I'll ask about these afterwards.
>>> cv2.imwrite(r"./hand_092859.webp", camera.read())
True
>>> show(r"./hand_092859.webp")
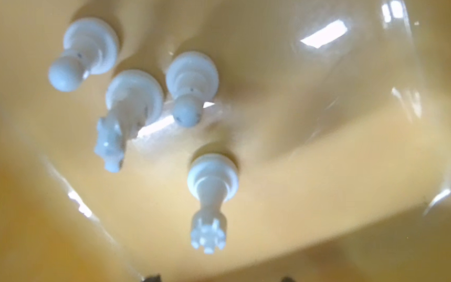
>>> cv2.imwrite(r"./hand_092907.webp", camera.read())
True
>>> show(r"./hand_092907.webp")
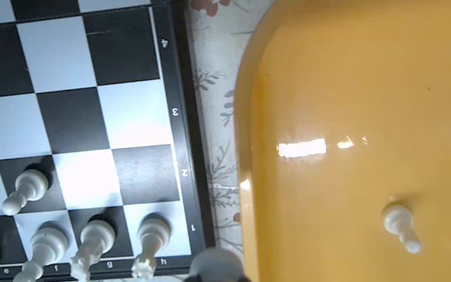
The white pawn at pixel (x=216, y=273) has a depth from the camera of 9.7cm.
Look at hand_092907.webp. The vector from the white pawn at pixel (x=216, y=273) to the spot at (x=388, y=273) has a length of 16.4cm.
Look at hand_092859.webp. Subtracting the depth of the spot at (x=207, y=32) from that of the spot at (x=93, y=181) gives 3.0cm.
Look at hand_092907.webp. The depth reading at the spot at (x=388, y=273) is 22.2cm.
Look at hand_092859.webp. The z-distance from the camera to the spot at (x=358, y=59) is 10.5cm.
